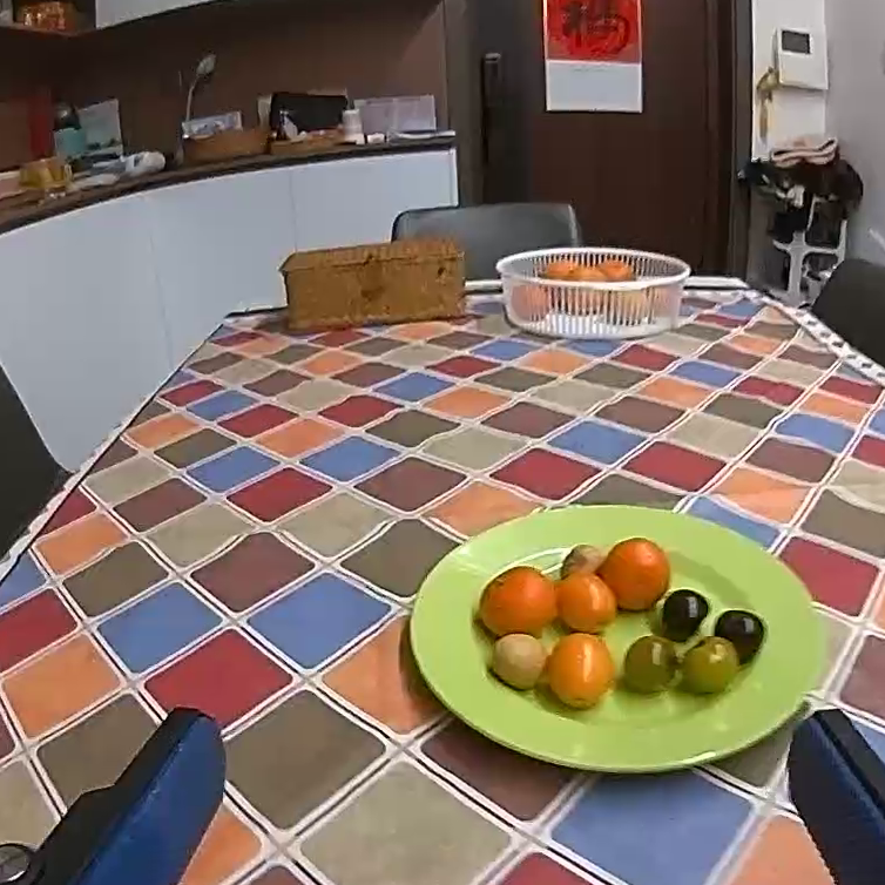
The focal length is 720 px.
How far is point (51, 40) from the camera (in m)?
1.39
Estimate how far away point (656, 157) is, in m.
2.26
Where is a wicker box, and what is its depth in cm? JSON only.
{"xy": [406, 279], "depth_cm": 95.0}
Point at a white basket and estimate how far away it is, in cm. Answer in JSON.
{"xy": [641, 306], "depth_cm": 86.9}
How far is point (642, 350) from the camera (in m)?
0.83
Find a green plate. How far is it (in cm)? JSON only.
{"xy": [667, 730], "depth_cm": 31.2}
